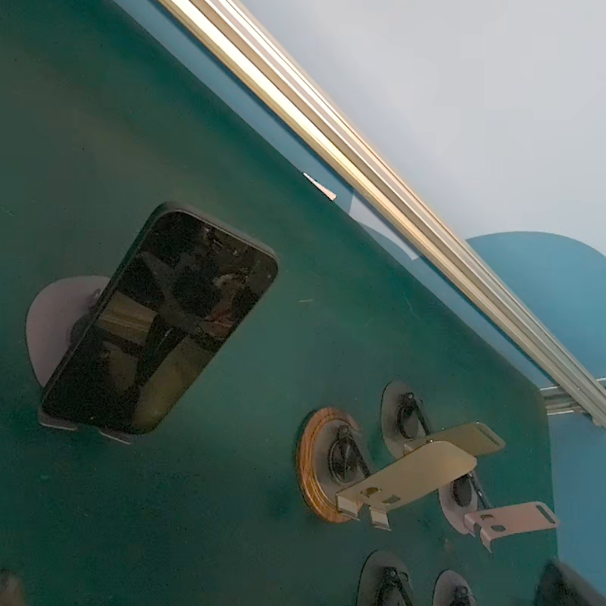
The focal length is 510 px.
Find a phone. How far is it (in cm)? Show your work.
Position in the image: (192, 276)
Endpoints: (100, 294), (207, 365)
Apparent span = √((207 - 100)² + (365 - 294)²) = 128 px
Real span ≈ 6.8 cm
Distance from the camera = focal length · real span / apparent span = 510 · 6.8 / 128 = 27.1 cm
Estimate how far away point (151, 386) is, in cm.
28.6
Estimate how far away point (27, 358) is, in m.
0.306
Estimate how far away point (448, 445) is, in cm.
37.2
